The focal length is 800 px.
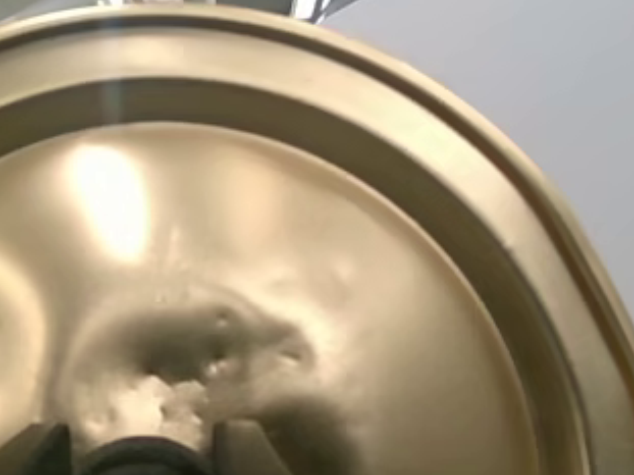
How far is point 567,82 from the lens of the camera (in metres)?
0.41

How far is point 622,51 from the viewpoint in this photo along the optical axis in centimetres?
42.0

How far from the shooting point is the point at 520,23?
1.360ft

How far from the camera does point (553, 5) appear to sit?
0.42m

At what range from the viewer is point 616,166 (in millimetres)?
413
